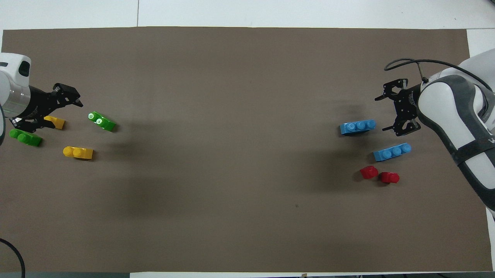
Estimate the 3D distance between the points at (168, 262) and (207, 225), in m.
0.161
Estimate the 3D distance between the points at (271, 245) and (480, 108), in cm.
62.1
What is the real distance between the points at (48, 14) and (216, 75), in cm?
62.9
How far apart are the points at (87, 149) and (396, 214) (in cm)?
98.9
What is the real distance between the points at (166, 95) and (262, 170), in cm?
40.3
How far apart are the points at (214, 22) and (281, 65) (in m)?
0.274
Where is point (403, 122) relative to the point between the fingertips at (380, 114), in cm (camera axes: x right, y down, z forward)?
2.1, 2.9, -8.1
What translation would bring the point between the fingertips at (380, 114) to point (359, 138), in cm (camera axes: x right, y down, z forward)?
-3.5, 7.0, 7.0
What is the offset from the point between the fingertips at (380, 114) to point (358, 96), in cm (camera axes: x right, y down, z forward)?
-2.8, -6.8, 8.9
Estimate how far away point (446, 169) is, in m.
0.843
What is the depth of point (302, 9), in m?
0.913
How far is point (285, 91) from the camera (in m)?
0.879
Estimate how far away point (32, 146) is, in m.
0.849
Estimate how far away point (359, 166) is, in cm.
84.8
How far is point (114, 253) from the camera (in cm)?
81.0
